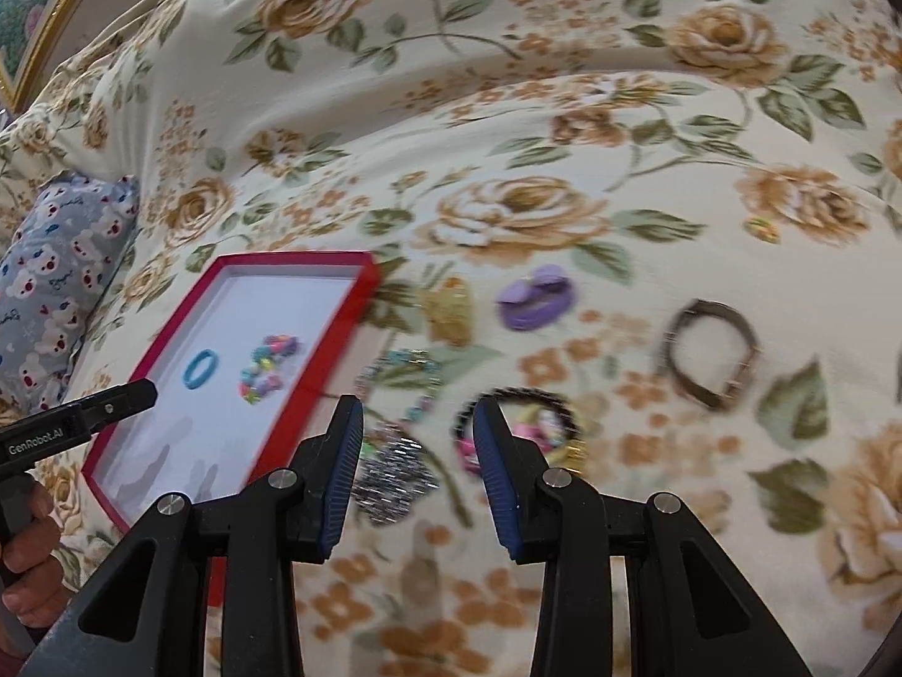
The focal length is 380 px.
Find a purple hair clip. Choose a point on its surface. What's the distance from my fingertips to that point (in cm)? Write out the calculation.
Where the fingertips would meet: pixel (415, 412), depth ≈ 12.9 cm
Purple hair clip: pixel (536, 298), depth ≈ 22.9 cm
Forward = object depth − fingertip depth = 22.9 − 12.9 = 10.0 cm
Right of the fingertips ≈ 7.6 cm
Down from the fingertips ≈ -4.2 cm
Total distance = √(forward² + right² + down²) = √(10.0² + 7.6² + (-4.2)²) = 13.2 cm
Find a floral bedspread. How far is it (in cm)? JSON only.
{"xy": [530, 130], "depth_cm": 37.1}
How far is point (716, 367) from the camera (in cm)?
15.8
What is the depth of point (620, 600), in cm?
10.2
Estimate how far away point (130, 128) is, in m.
0.569
